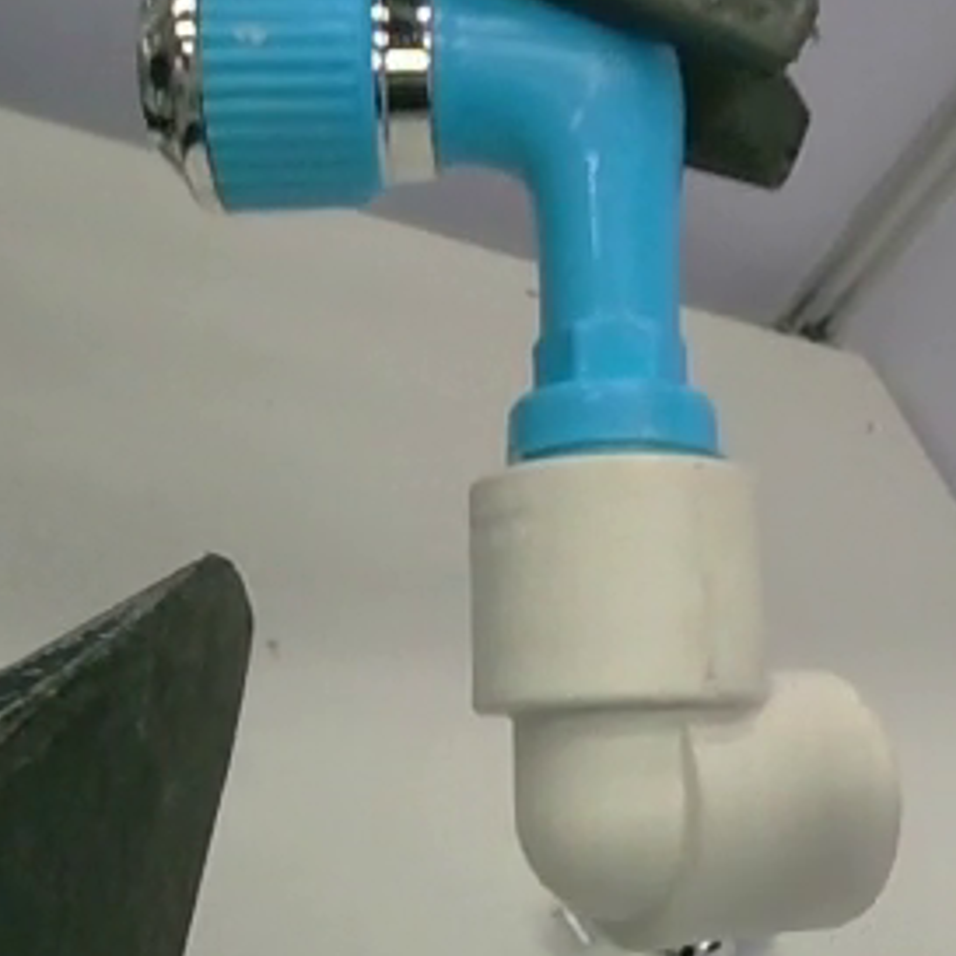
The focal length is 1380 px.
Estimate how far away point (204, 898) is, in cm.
39.4
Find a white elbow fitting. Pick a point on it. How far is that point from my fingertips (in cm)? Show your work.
Where the fingertips would meet: at (616, 597), depth ≈ 14.9 cm
White elbow fitting: at (702, 800), depth ≈ 15.3 cm
Forward = object depth - fingertip depth = 15.3 - 14.9 = 0.4 cm
Right of the fingertips ≈ 0.9 cm
Down from the fingertips ≈ 2.3 cm
Distance = sqrt(forward^2 + right^2 + down^2) = sqrt(0.4^2 + 0.9^2 + 2.3^2) = 2.5 cm
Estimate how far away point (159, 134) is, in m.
0.179
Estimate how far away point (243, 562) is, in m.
0.497
